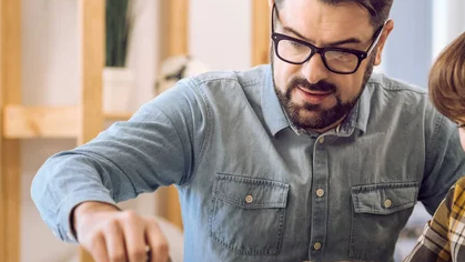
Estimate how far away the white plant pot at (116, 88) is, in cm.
364.9
